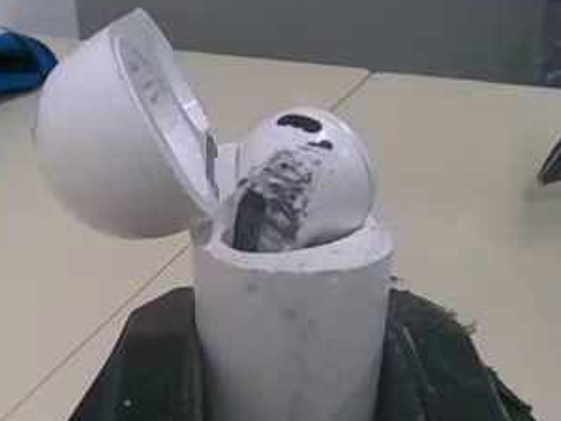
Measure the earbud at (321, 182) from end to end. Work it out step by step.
Real size ≈ 1.4 cm
Opposite edges: (239, 177), (374, 186)
Size in pixels = √((374 − 239)² + (186 − 177)²) = 135 px
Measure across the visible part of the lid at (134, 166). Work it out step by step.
Real size ≈ 2.0 cm
Opposite edges: (77, 51), (168, 234)
Size in pixels = √((168 − 77)² + (234 − 51)²) = 204 px
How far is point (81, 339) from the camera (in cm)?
30.4
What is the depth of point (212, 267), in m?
0.070
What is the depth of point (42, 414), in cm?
26.3
